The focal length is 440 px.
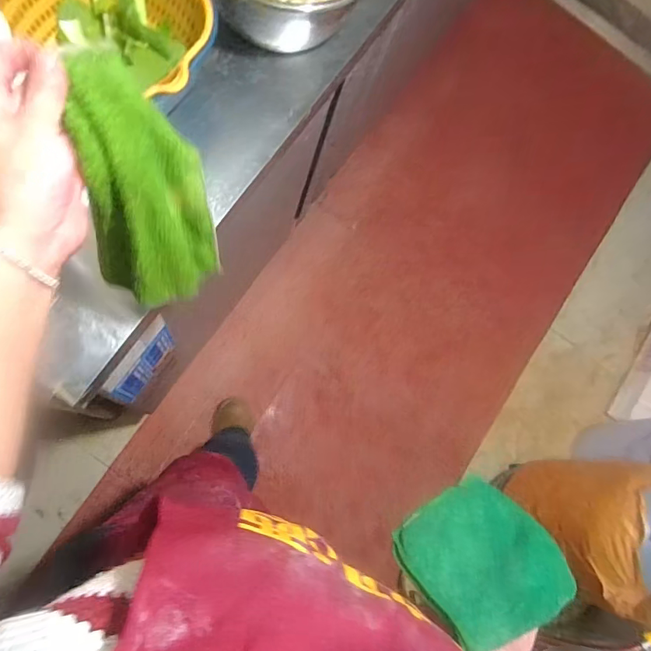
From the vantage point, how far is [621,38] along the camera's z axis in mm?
2259

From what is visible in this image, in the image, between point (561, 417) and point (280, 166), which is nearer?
point (280, 166)

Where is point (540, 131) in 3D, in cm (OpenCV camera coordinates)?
(77.9, -69.5, 188.2)

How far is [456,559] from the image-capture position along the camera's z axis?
1.448 ft

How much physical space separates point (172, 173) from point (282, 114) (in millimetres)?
371

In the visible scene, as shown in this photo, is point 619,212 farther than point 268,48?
Yes

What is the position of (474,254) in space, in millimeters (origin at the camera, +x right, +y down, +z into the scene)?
(493, -225, 1629)

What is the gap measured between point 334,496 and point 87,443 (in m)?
0.758

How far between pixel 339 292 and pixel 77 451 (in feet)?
3.082

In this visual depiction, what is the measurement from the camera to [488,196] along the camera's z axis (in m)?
1.744

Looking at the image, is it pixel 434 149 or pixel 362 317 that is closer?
pixel 362 317

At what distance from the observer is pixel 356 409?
140.0 centimetres

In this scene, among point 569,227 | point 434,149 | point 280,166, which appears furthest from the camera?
point 434,149

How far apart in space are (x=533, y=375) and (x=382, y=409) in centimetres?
53.4

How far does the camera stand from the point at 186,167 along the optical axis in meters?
0.411

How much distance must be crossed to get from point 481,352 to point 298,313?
624 millimetres

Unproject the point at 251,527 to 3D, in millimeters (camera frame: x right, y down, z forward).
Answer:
(-43, 118, 238)

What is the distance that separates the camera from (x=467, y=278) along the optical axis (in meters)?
1.601

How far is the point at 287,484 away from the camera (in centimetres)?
128.5

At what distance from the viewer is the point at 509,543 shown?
441mm

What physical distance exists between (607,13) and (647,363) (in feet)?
5.142

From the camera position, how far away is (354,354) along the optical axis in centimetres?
143.3

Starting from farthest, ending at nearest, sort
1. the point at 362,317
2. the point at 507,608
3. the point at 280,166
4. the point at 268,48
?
the point at 362,317 > the point at 280,166 > the point at 268,48 > the point at 507,608
